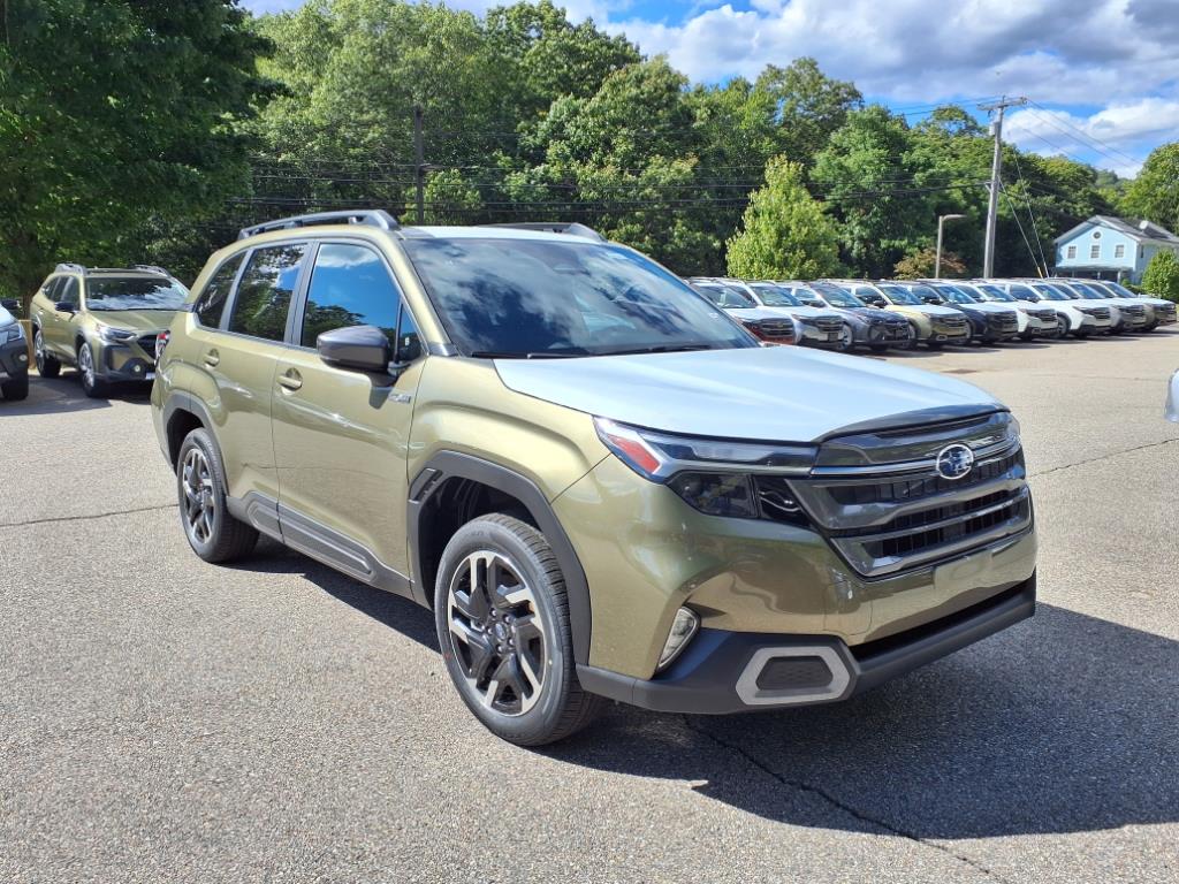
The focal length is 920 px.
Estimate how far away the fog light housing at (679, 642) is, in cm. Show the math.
Opposite edges: (685, 606), (661, 671)
Real size ≈ 17.3 cm
Apparent size = sqrt((685 - 661)^2 + (671 - 606)^2) = 69 px
Depth = focal length * real size / apparent size = 920 * 17.3 / 69 = 230.7 cm
